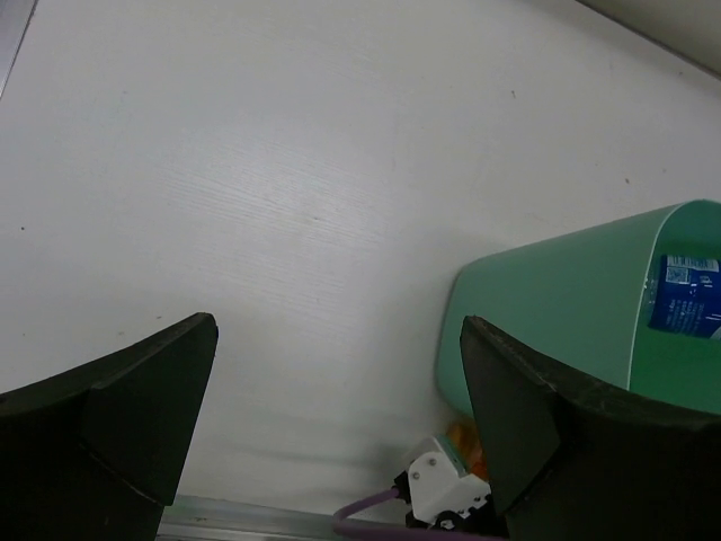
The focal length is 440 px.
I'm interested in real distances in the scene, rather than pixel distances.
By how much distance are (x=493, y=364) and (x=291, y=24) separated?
0.471 m

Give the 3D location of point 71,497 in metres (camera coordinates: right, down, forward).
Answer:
(-0.049, 0.039, 0.076)

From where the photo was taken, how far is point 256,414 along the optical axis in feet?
1.438

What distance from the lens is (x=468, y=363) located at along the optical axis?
140mm

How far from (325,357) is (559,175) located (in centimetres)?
37.6

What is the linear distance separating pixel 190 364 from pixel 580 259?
27.9cm

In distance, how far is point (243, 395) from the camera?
43.6 cm

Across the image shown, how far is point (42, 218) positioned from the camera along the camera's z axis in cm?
39.4

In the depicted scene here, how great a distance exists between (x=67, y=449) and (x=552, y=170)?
594 millimetres

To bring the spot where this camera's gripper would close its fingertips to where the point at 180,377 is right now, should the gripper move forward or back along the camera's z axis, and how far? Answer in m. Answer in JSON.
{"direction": "back", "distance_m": 0.028}

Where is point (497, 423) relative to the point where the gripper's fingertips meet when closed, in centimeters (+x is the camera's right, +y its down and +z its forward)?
(4.2, 2.1, -3.8)

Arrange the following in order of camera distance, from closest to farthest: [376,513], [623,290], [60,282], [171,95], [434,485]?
1. [623,290]
2. [434,485]
3. [60,282]
4. [171,95]
5. [376,513]

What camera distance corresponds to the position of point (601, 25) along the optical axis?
597mm

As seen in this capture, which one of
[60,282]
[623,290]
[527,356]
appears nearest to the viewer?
[527,356]

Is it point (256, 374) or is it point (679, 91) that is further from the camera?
point (679, 91)

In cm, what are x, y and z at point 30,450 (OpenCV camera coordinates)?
(-4.9, 2.7, 6.6)

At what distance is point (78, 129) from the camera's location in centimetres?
40.6

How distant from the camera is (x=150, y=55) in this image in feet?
1.400

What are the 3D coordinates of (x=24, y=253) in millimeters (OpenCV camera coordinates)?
(-291, -19, 389)

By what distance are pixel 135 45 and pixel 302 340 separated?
1.087ft

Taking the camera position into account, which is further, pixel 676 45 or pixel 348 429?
pixel 676 45

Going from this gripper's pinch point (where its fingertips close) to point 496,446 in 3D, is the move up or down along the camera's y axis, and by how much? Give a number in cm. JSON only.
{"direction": "down", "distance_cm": 2.7}

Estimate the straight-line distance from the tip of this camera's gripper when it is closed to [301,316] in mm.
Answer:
311

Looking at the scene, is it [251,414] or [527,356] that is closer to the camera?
[527,356]

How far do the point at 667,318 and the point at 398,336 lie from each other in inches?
9.63

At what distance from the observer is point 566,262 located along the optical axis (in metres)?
0.323

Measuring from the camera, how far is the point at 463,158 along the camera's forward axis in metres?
0.522
